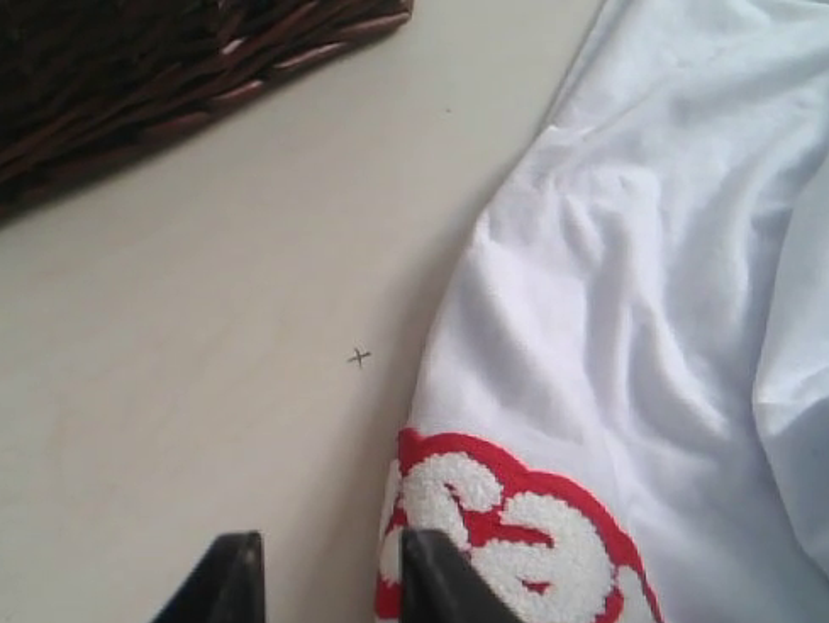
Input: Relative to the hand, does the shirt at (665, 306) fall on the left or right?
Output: Right.
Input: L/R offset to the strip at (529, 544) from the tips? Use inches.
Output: 2.2 in to the right.
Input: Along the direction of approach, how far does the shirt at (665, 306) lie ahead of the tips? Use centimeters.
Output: 19.1 cm.
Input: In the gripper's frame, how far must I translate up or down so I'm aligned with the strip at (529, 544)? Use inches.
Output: 2.2 in down.
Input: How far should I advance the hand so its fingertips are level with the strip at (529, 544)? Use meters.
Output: 0.100 m.
